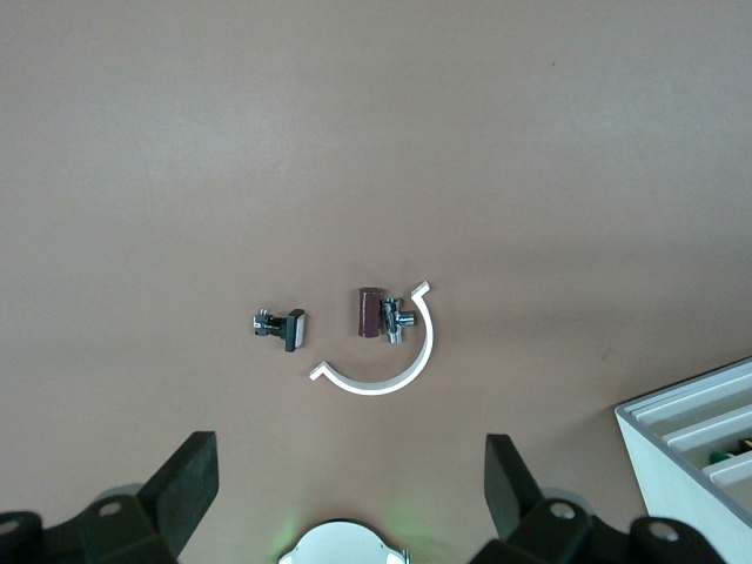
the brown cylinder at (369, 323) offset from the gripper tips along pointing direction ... 16.5 inches
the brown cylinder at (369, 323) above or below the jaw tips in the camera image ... above
